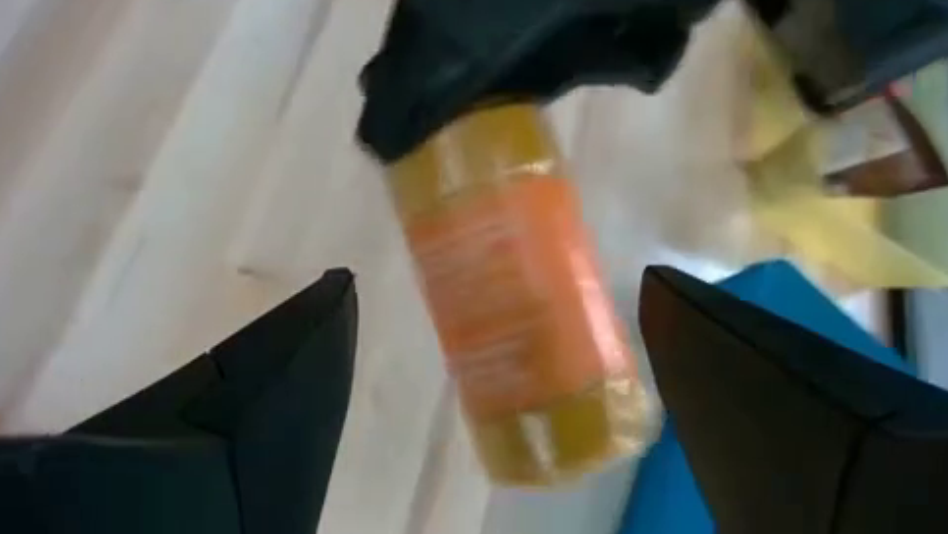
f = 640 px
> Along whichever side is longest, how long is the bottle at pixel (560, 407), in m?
around 0.088 m
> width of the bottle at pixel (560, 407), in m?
around 0.043 m
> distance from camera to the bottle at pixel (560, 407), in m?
around 0.149 m
